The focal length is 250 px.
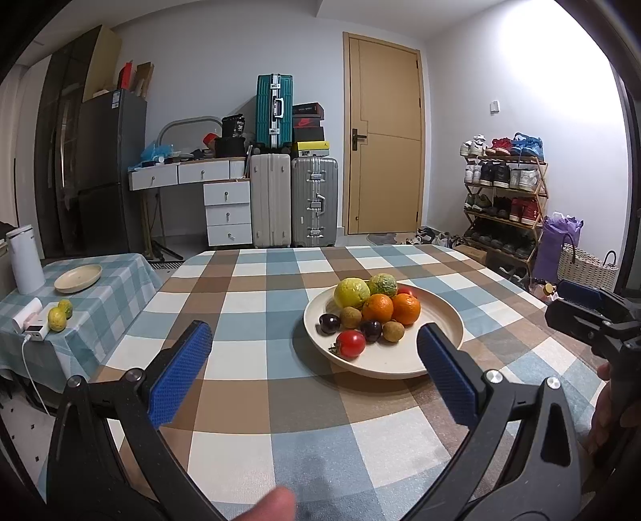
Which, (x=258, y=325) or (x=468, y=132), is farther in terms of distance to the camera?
(x=468, y=132)

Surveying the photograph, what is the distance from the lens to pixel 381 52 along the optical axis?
2339 mm

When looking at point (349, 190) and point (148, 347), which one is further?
point (349, 190)

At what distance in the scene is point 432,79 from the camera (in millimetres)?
2467

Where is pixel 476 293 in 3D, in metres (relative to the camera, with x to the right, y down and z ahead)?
(0.339, 0.090, 0.431)

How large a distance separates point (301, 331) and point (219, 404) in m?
0.16

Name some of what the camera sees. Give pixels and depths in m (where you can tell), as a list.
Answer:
- shoe rack [504,196]: 1.522 m
- yellow lemon [351,291]: 0.356 m
- charger [34,332]
- cream plate [436,321]
- green citrus [382,283]: 0.379 m
- white kettle [25,261]

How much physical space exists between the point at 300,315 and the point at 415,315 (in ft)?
0.58

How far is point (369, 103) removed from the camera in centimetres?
252.9

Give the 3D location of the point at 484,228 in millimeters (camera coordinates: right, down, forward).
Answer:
(1525, -203, 1827)

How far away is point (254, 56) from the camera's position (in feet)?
6.81

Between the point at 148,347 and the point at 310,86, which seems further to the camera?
the point at 310,86

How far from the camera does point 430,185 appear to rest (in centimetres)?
294.2

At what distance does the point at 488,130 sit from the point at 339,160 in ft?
5.65

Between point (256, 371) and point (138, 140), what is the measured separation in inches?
99.20

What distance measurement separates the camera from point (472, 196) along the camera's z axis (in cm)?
184.7

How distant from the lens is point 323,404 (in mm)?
218

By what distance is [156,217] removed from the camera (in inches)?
90.54
